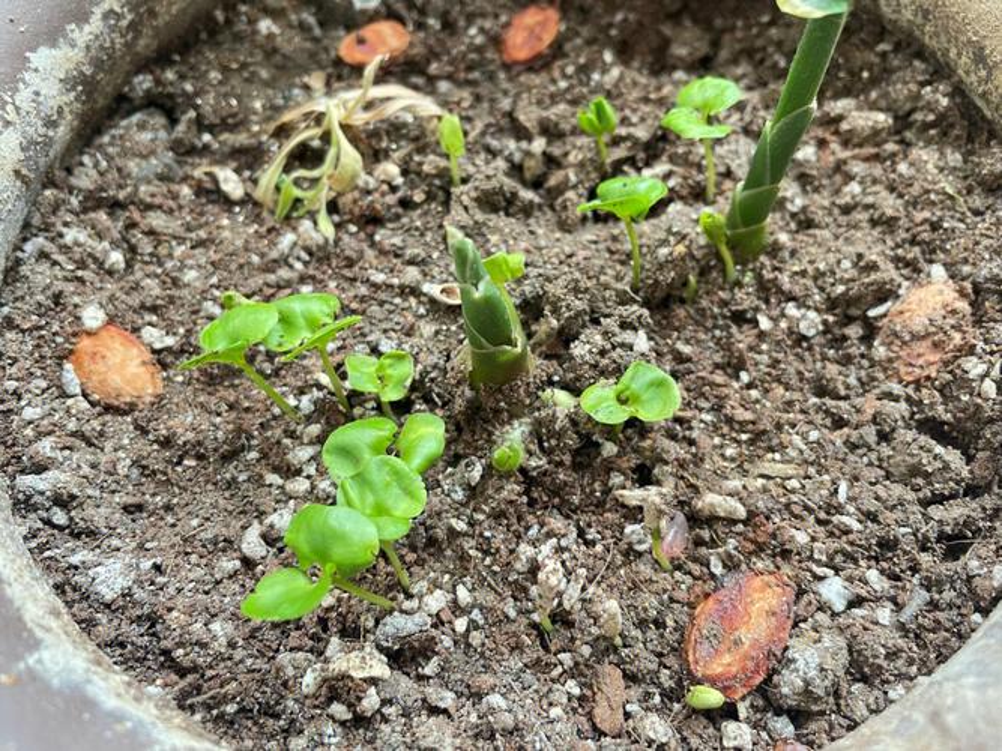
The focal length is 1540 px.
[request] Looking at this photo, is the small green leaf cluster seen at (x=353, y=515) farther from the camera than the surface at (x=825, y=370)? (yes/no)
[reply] No.
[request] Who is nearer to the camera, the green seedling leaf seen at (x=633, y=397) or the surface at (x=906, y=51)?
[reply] green seedling leaf seen at (x=633, y=397)
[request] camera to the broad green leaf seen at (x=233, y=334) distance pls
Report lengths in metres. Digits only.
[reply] 0.331
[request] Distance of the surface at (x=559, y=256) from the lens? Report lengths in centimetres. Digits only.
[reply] 37.4
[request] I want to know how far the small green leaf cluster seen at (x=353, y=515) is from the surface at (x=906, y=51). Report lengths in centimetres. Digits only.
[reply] 19.5
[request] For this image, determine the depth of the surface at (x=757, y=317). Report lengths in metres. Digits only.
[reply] 0.374
